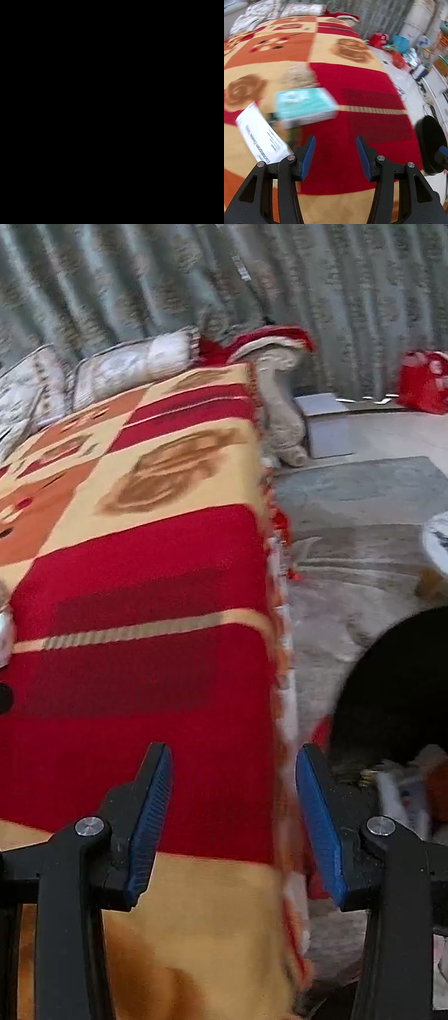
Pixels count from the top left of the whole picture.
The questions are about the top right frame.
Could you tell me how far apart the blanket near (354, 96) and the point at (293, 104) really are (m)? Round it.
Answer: 0.12 meters
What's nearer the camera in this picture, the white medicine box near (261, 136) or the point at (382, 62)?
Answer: the white medicine box near (261, 136)
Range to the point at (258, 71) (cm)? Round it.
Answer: 19 centimeters
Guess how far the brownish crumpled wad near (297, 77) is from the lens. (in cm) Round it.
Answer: 15 centimeters
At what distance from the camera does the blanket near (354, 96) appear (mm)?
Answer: 199 millimeters
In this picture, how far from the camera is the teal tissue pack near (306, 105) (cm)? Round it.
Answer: 13 centimeters
